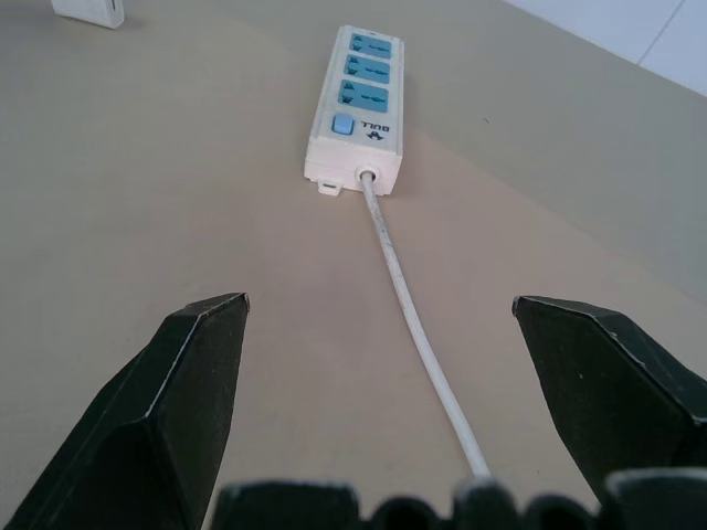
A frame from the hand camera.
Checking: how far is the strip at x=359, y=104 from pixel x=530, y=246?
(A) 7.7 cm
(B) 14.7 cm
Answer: (B) 14.7 cm
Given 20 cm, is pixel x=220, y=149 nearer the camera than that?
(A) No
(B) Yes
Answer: (A) No
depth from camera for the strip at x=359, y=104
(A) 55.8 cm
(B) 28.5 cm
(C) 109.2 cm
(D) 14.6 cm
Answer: (B) 28.5 cm
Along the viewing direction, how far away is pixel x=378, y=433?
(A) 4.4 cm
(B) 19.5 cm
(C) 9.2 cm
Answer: (B) 19.5 cm
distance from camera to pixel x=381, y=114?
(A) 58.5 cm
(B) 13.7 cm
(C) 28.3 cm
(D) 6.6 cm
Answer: (C) 28.3 cm
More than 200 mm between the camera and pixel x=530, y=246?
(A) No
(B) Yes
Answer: (B) Yes
